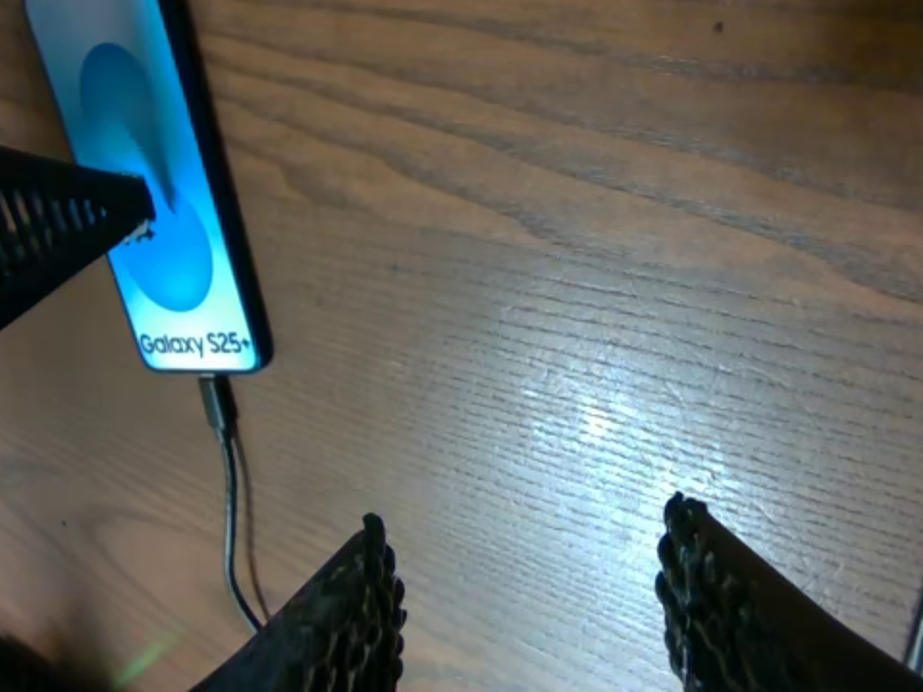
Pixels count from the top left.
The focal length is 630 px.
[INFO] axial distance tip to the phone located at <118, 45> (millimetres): 176
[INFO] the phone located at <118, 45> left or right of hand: left
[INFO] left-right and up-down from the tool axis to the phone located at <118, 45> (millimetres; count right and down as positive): -142, -76
